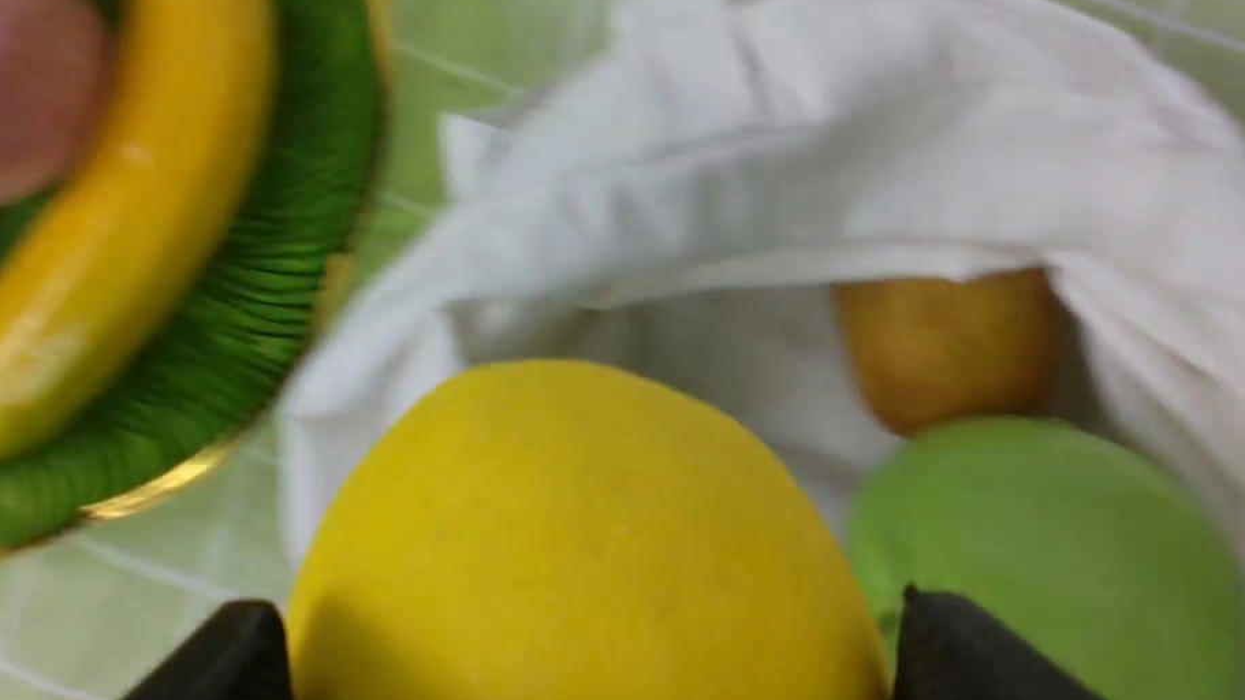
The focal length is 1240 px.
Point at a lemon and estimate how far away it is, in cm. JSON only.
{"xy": [592, 604], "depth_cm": 10.5}
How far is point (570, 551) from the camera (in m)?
0.11
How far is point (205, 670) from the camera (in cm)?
9.9
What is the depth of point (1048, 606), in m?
0.24
